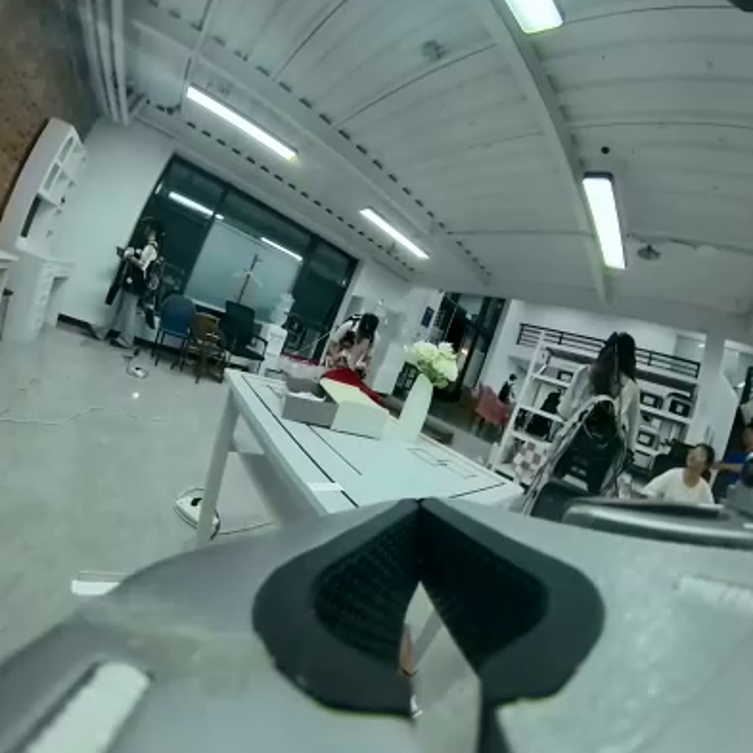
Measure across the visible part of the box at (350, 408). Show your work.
Actual span ≈ 26.3 cm
Edge pixels: (284, 395), (389, 417)
Span in pixels = √((389 - 284)² + (417 - 395)²) = 107 px
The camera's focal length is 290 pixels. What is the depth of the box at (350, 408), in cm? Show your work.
Distance from the camera = focal length × actual span / span in pixels = 290 × 26.3 / 107 = 71.3 cm
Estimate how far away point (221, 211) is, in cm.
346.8
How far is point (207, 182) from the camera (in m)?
3.238
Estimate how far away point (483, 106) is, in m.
1.624
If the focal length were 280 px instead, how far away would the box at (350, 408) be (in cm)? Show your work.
Distance from the camera = focal length × actual span / span in pixels = 280 × 26.3 / 107 = 68.8 cm
